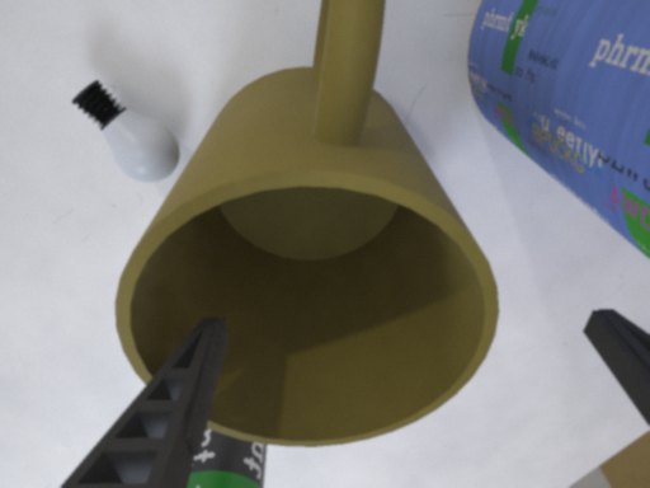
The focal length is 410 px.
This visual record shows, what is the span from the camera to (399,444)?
278 mm

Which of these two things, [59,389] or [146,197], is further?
[59,389]

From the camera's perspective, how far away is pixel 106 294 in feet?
0.645

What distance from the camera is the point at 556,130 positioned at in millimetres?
91

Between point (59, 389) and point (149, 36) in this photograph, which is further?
point (59, 389)

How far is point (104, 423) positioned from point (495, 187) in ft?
0.859

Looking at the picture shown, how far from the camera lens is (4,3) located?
5.11 inches

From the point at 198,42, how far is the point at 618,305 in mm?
232

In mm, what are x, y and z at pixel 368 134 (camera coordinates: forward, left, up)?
(91, -10, 24)

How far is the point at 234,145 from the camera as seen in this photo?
0.283ft

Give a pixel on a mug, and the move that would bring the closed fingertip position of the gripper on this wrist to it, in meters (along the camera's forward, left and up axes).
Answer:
[314, 263], offset (0.075, 0.026, 0.012)

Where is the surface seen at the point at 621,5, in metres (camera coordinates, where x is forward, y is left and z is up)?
(0.073, -0.053, 0.043)

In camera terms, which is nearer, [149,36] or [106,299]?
[149,36]

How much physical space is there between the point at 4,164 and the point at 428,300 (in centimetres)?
16.7

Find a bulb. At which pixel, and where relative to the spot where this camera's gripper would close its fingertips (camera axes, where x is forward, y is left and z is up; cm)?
[131,136], offset (2.8, 8.5, 5.7)

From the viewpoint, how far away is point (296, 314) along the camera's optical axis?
0.508 ft

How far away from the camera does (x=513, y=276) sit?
199 millimetres

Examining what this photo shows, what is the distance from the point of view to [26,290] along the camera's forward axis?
7.63 inches

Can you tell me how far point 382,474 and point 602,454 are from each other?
15.9 cm
